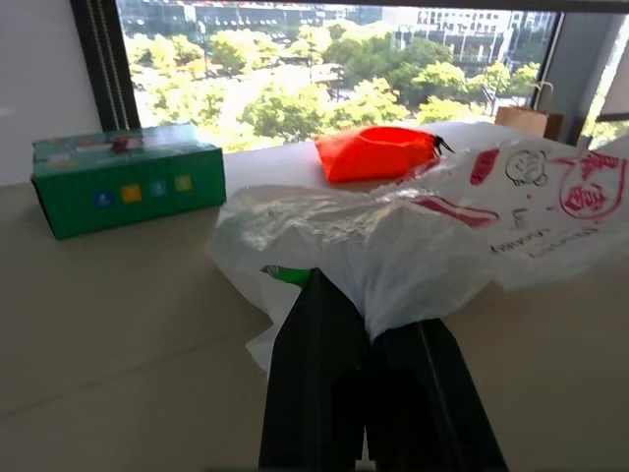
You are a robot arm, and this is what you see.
> Find the depth of pixel x=378, y=149. Roughly is fine. Say it as you would aloud.
Forty-nine centimetres
> Find the depth of the plastic bag located at x=414, y=237. Roughly is fine. Say it as you would aloud.
Eight centimetres
> Find the depth of pixel x=156, y=190. Roughly is fine. Say it as you would aloud.
Thirty-eight centimetres
> Find the depth of pixel x=380, y=295. Roughly is fine. Say it as you would aloud.
Seven centimetres
> Find the depth of pixel x=64, y=235. Roughly is fine. Say it as you would aloud.
Thirty-five centimetres
> Find the depth of pixel x=281, y=260. Roughly is fine. Say it as you would aloud.
Eleven centimetres
